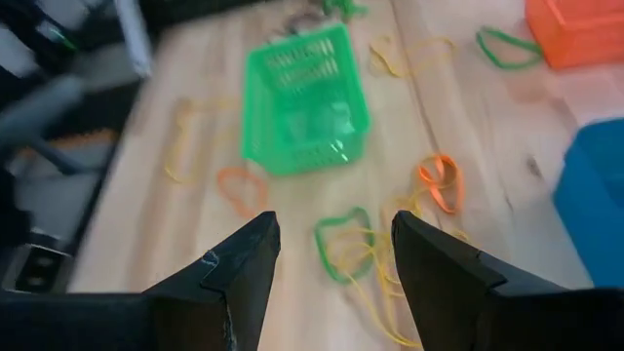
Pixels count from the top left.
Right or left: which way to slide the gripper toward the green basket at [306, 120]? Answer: left
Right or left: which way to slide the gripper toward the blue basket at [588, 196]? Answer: right
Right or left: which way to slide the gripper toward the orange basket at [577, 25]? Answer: right
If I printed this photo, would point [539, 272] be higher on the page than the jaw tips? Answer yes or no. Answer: No.
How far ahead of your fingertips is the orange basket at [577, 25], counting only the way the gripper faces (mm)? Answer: Around 182mm to go.
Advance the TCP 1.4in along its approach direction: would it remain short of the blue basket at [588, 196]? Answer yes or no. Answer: Yes
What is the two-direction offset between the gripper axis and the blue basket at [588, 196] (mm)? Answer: It's 158mm right and 25mm down.
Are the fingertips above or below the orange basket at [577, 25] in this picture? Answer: The fingertips appear below the orange basket at [577, 25] in the picture.
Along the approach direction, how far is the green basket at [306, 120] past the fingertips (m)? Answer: Looks like 0.253m.
